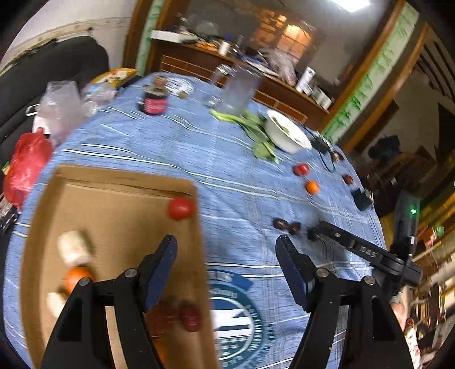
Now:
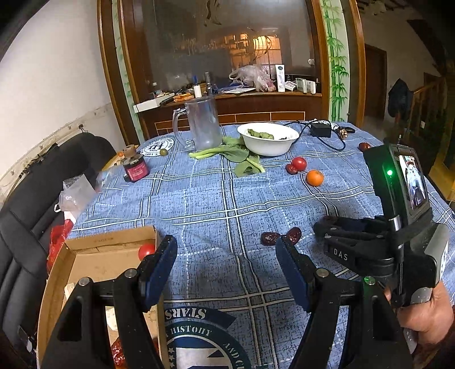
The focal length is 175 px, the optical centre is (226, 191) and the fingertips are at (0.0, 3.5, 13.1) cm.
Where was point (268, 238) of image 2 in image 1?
[280, 223]
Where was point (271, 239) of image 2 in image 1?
[282, 224]
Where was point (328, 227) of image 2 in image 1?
[328, 232]
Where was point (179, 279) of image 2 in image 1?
[208, 240]
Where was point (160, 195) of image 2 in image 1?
[183, 143]
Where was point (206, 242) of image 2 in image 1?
[231, 210]
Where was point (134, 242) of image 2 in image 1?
[160, 190]
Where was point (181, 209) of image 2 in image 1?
[206, 168]
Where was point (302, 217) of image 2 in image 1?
[302, 216]
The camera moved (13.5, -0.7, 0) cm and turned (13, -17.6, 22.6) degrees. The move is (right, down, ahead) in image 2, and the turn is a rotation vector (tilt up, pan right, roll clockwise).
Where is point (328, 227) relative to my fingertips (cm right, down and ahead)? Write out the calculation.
Match in image 1: (328, 232)
Lens distortion: too large to triangulate
Depth ≈ 18.8 cm
Right of the camera ≈ 12.5 cm
Down from the camera ≈ 4.5 cm
Offset = (right, down, depth) - fingertips = (12.5, 4.5, 18.8) - (0.0, 3.5, 13.1) = (12.5, 1.0, 5.7) cm
Between the fingers? no
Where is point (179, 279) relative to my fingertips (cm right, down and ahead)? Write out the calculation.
Match in image 1: (208, 240)
Lens distortion: significant, but it mostly cancels in the depth
Corrected for the turn = (208, 240) rotated by (-13, 17.6, -22.6) degrees = (294, 281)
Disparity in x = 294 - 179 = 115 px
Pixels from centre = 294 - 226 = 68 px
Depth = (focal length * move right - pixels from centre * move ahead) / disparity = (175 * 13.5 - 68 * 0) / 115 = (2362.5 - 0) / 115 = 2362.5 / 115 = 20.5 cm
Right of the camera ≈ -6.3 cm
Down from the camera ≈ 11.7 cm
Offset = (right, down, depth) - fingertips = (-6.3, 11.7, 20.5) - (0.0, 3.5, 13.1) = (-6.3, 8.2, 7.4) cm
Between the fingers? no
